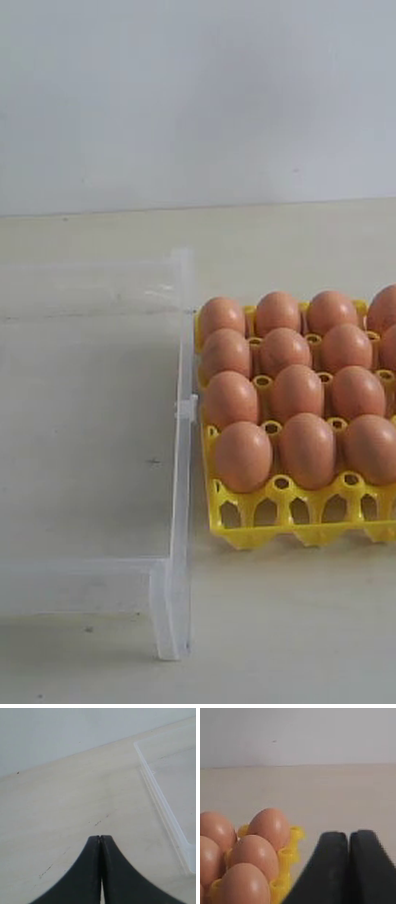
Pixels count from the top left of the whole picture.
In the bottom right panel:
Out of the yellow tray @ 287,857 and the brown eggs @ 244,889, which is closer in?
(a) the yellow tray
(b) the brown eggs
b
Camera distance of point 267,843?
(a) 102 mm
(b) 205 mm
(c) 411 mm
c
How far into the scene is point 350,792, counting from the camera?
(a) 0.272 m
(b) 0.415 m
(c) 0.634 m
c
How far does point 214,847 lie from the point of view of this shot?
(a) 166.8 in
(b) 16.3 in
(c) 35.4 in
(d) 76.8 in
b
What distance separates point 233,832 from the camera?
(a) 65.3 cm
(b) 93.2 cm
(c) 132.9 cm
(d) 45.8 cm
d
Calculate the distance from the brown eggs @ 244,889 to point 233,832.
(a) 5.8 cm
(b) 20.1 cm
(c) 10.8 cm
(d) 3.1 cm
c
